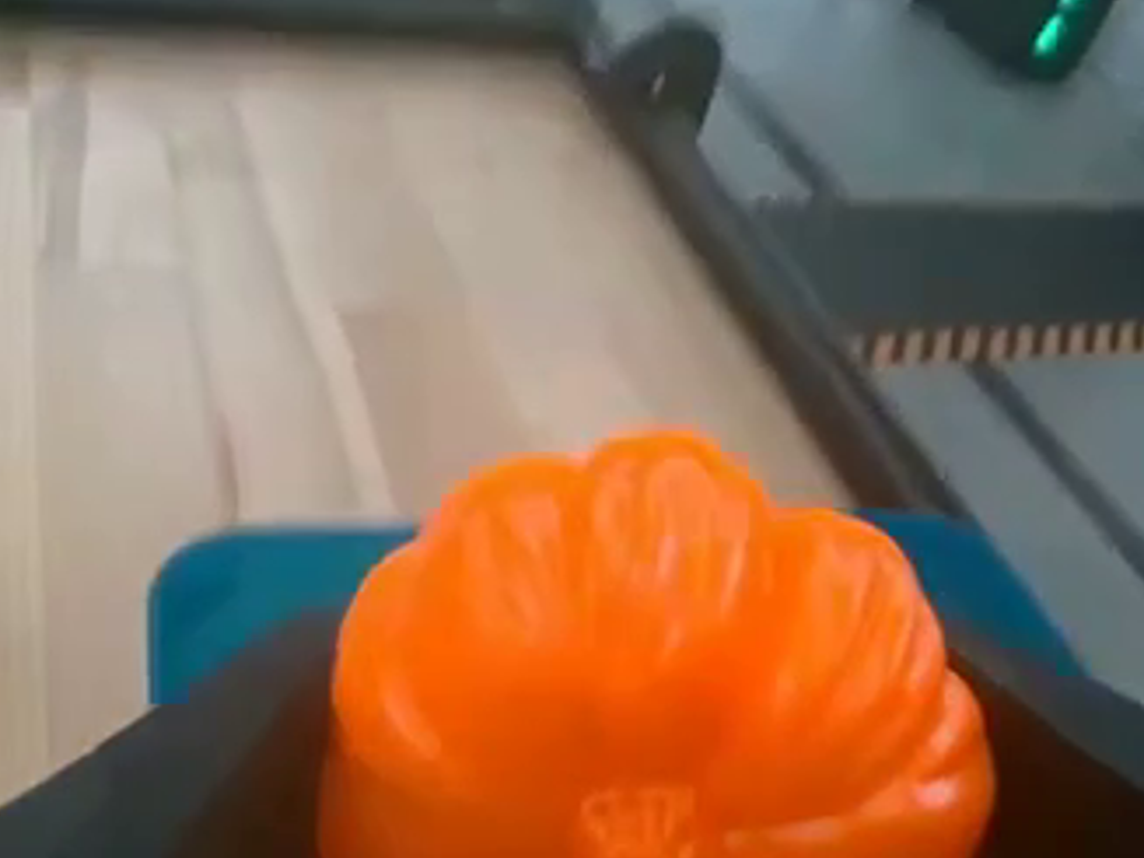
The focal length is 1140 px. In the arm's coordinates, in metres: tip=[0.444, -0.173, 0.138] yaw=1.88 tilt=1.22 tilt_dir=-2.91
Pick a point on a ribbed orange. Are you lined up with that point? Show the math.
Ribbed orange: at (655, 754)
Going straight down, the gripper lands at: (606, 683)
Gap right in the image ≈ -0.003 m
Gap up in the image ≈ -0.021 m
Image right, in the arm's axes = (cos(yaw), sin(yaw)) = (cos(1.88), sin(1.88)) = (-0.304, 0.953)
Image up, in the arm's axes = (-sin(yaw), cos(yaw)) = (-0.953, -0.304)
Move = gap right * image right + gap up * image up = -0.003 * (-0.304, 0.953) + (-0.021) * (-0.953, -0.304) = (0.021, 0.004) m
Target = tip + move = (0.444, -0.173) + (0.021, 0.004) = (0.465, -0.169) m
Length of the move = sqrt(0.021^2 + 0.004^2) = 0.021 m
Lined up (within 0.02 m)? 0.021 >= 0.02, so no
